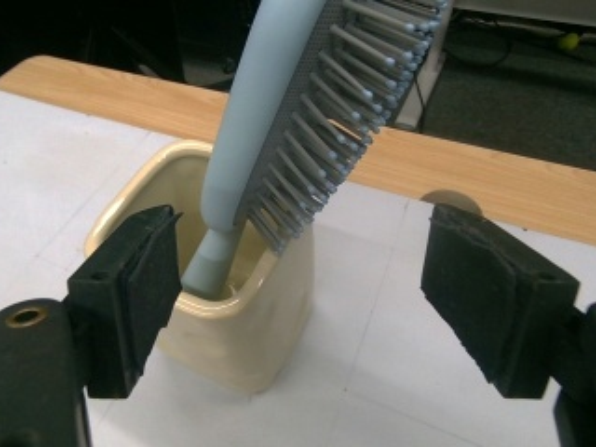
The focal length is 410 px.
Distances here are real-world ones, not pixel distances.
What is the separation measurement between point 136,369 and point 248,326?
8.2 centimetres

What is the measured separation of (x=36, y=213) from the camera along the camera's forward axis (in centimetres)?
31.5

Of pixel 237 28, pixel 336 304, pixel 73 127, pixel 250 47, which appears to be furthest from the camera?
pixel 237 28

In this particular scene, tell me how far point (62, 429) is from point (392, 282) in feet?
0.79

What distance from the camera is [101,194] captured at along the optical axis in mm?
325

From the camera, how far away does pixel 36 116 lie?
1.293 ft

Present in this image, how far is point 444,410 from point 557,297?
0.17 meters

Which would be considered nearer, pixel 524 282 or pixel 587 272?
pixel 524 282

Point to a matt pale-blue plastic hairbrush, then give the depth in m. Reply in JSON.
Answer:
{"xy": [276, 103], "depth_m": 0.103}

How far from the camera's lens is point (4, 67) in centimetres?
110.4

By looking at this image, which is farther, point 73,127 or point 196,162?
point 73,127

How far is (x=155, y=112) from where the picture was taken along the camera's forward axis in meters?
0.42

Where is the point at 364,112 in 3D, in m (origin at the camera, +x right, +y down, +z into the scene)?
(0.018, -0.030, 0.112)

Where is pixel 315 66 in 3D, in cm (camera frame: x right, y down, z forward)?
(0.4, -4.0, 10.2)

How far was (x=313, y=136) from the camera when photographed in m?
0.11

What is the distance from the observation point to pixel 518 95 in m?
1.47

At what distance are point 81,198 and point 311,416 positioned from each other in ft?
0.81

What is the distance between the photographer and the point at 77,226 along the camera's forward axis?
30.5 cm
